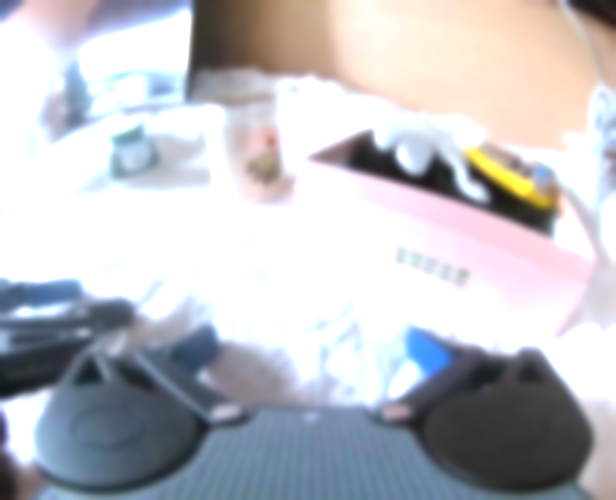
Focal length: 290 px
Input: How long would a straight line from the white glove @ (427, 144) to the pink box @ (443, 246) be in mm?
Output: About 89 millimetres
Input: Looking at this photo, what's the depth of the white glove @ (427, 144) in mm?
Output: About 191 millimetres
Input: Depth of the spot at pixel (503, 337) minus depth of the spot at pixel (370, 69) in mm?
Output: About -199 millimetres
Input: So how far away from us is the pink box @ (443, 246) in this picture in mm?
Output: About 152 millimetres
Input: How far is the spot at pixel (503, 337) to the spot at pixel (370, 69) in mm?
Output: About 382 millimetres
